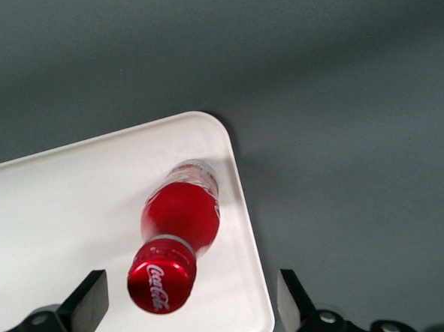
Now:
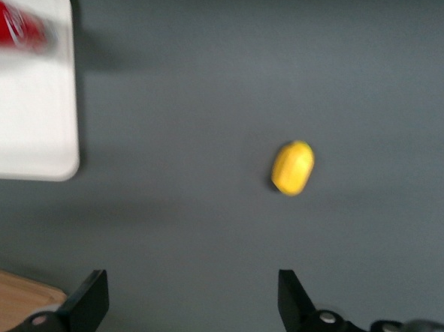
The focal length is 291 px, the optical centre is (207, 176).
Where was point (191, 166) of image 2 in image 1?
[421, 272]
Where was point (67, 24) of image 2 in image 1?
[229, 157]
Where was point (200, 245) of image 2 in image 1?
out of view
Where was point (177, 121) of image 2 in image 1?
[388, 221]
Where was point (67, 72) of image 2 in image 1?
[238, 212]
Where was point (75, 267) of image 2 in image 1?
out of view
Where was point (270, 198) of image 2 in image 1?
out of view
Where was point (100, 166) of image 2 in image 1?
hidden
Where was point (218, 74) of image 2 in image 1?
[429, 144]
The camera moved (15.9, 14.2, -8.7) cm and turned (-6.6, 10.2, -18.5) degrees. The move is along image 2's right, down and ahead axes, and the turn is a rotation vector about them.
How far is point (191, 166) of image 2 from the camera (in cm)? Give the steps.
Same point in image 1: (421, 272)
Lens distortion: small
Without the rotation = (421, 272) rotated by (6.6, -10.2, 18.5) degrees = (314, 276)
Shift in x = 314 - 191 = 123 px
Pixels from centre = 314 - 207 = 107 px
Depth = (focal length · move right - pixels from centre · move ahead) / shift = (291 · 15.9 - 107 · (-8.7)) / 123 = (4626.9 - (-930.9)) / 123 = 5557.8 / 123 = 45.2 cm
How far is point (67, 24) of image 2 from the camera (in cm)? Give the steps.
Same point in image 1: (229, 157)
Lens distortion: small
Without the rotation = (229, 157) rotated by (6.6, -10.2, 18.5) degrees = (188, 123)
Shift in x = 188 - 67 = 121 px
Pixels from centre = 188 - 207 = -19 px
Depth = (focal length · move right - pixels from centre · move ahead) / shift = (291 · 15.9 - (-19) · (-8.7)) / 121 = (4626.9 - 165.3) / 121 = 4461.6 / 121 = 36.9 cm
